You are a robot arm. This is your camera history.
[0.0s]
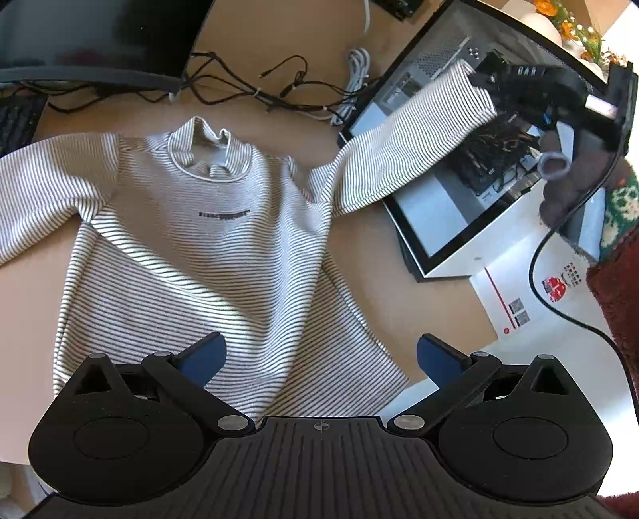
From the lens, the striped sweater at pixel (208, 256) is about 26 centimetres away.
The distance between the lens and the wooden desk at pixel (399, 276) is 41 centimetres.
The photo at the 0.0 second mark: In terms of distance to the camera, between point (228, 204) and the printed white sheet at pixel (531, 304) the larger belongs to the printed white sheet at pixel (531, 304).
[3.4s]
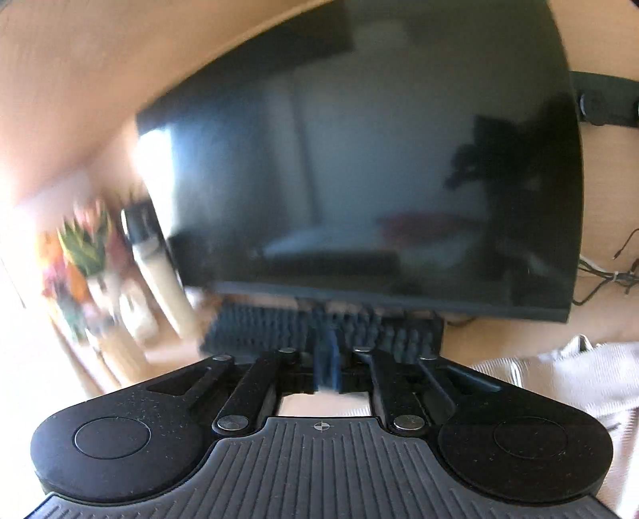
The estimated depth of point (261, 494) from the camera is 4 centimetres.
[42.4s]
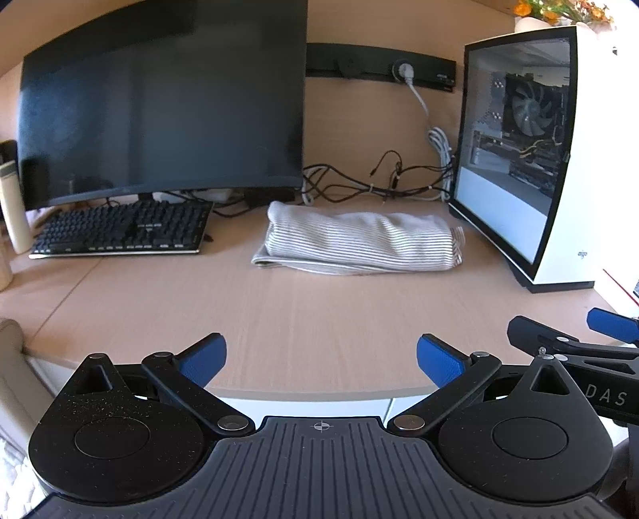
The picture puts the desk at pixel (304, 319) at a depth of 35 centimetres.
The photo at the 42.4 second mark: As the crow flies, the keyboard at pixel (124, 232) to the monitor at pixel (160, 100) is 26 centimetres.
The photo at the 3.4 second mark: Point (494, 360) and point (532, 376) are 6 centimetres apart.
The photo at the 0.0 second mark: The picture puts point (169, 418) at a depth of 6 centimetres.
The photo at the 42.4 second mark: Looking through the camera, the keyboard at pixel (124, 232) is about 48 centimetres away.
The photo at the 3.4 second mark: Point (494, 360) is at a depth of 29 centimetres.
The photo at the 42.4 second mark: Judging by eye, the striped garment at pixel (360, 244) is 41 centimetres from the camera.
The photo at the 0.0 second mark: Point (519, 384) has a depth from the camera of 7 centimetres.
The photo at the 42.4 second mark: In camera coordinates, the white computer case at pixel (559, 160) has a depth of 30 centimetres.
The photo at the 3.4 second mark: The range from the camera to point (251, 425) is 6 centimetres.
